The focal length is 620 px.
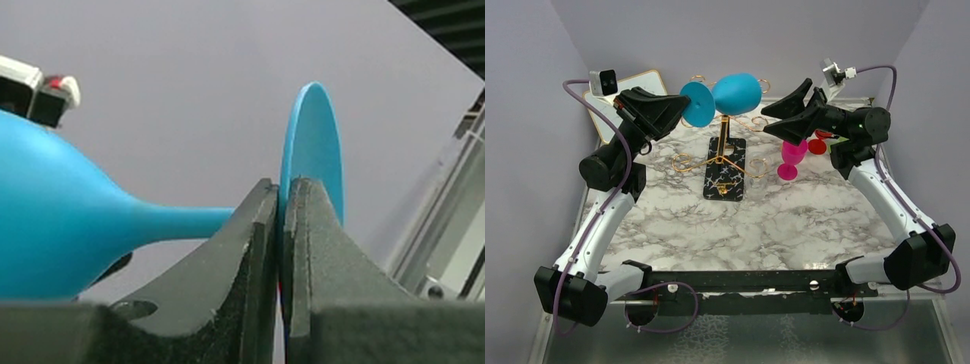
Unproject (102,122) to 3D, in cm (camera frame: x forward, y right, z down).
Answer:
(81.3, -17.7, -7.8)

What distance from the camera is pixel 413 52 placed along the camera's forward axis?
0.892 metres

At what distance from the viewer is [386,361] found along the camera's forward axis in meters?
0.032

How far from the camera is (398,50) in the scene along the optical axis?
0.888 m

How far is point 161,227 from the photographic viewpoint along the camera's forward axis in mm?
179

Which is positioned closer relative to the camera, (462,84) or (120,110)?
(120,110)

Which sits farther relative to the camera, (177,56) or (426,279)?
(426,279)

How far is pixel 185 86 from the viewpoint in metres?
0.827

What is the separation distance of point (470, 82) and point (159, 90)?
1.558ft

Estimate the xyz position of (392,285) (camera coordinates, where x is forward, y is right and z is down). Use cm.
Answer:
(8.3, 2.0, 1.4)

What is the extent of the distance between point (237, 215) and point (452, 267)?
372.9cm

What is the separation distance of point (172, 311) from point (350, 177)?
0.840 meters

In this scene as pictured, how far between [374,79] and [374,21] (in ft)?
0.280

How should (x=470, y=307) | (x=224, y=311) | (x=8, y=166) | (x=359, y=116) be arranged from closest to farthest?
(x=470, y=307)
(x=224, y=311)
(x=8, y=166)
(x=359, y=116)

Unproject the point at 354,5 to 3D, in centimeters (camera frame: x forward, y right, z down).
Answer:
(86.2, 16.2, -25.5)

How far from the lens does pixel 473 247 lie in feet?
11.555

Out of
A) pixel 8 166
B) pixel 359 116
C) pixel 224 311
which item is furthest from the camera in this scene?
pixel 359 116

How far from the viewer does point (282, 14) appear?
33.05 inches

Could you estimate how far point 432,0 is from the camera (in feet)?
10.769

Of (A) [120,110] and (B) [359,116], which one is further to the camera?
(B) [359,116]

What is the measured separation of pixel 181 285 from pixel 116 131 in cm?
75.3

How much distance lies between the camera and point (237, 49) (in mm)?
834

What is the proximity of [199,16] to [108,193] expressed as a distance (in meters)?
0.670
